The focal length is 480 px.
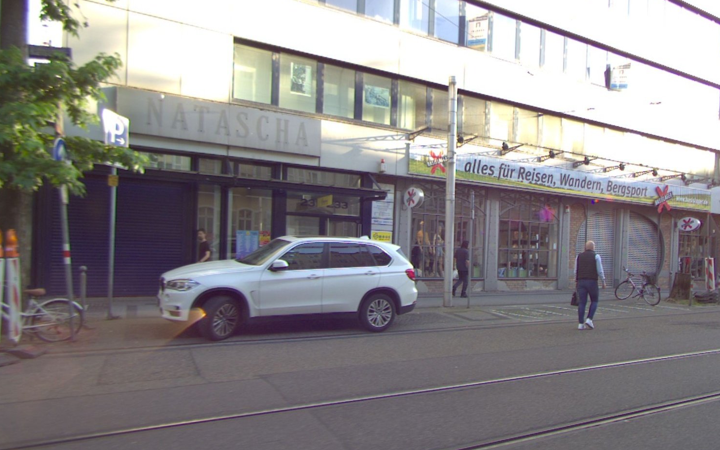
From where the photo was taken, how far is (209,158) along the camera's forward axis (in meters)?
13.5

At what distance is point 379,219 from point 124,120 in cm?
740

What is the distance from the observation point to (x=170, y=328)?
334 inches

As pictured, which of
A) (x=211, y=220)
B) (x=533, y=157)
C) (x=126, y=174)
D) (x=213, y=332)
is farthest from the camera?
(x=533, y=157)

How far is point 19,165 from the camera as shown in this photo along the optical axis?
6.76 metres

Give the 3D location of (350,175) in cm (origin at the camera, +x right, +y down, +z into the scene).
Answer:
(-26, -154, 1571)

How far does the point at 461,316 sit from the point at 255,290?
4.77m

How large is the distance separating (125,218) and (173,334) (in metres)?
5.59

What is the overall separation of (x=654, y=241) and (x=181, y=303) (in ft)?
70.5

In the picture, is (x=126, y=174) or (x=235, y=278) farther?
(x=126, y=174)

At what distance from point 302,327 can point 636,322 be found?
717 centimetres

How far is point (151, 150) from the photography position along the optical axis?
497 inches

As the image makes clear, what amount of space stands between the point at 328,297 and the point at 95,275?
6769 mm

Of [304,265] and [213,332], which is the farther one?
[304,265]

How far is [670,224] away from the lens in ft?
71.5

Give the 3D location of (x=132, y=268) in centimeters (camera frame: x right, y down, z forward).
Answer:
(-568, 108, 1250)

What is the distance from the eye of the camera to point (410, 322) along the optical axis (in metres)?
9.67

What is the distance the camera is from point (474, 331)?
847 cm

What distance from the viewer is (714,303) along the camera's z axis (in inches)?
552

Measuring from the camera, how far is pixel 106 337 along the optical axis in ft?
25.0

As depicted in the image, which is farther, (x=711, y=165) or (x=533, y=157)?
(x=711, y=165)

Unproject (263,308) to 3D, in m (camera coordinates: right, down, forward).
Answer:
(-1.63, 1.37, 8.30)

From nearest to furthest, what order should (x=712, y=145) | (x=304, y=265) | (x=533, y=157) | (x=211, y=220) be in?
1. (x=304, y=265)
2. (x=211, y=220)
3. (x=533, y=157)
4. (x=712, y=145)
